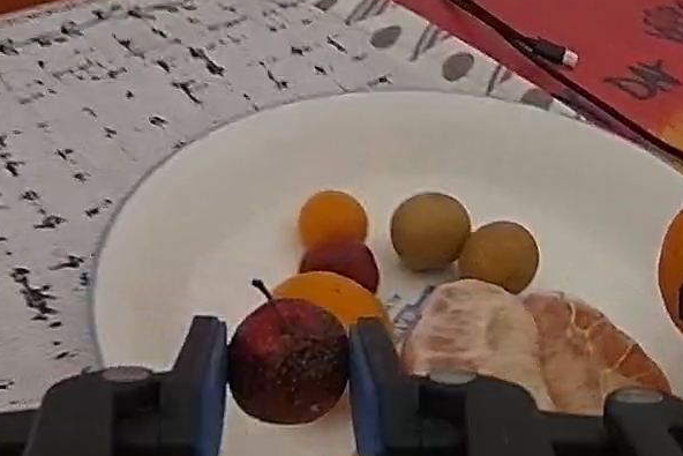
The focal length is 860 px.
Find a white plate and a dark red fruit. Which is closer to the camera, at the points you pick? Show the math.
White plate: at (208, 221), depth ≈ 27.5 cm
Dark red fruit: at (285, 356), depth ≈ 13.4 cm
Depths: 13.4 < 27.5
Answer: dark red fruit
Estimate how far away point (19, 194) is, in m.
0.316
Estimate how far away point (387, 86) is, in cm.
40.4
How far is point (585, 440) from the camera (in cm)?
9.4
